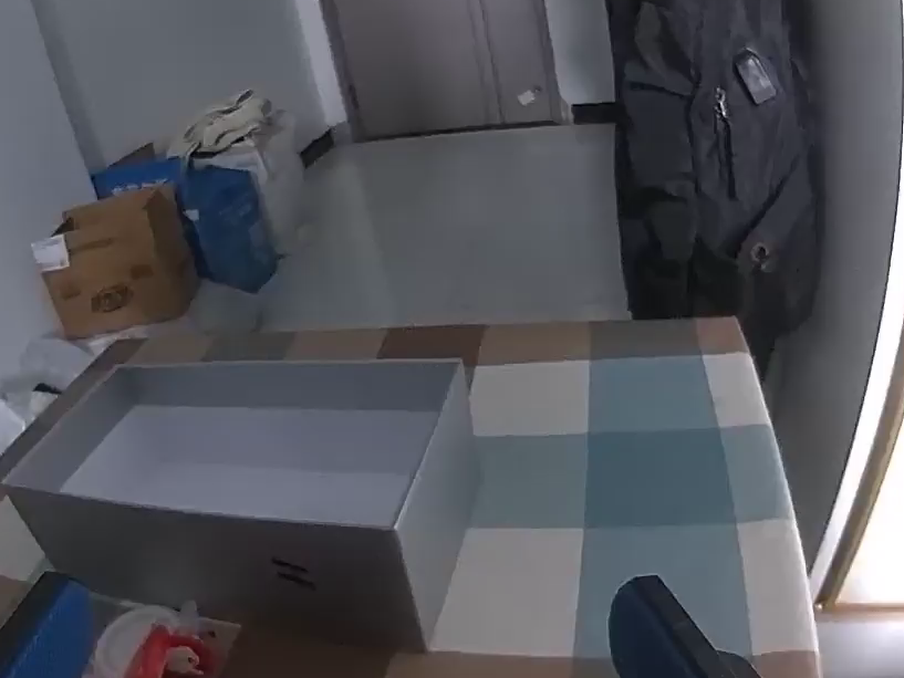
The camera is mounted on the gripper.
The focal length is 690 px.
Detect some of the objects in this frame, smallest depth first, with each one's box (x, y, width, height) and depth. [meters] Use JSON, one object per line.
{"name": "gray rectangular box", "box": [6, 359, 472, 291], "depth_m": 0.309}
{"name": "brown cardboard box", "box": [34, 185, 165, 153], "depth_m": 1.206}

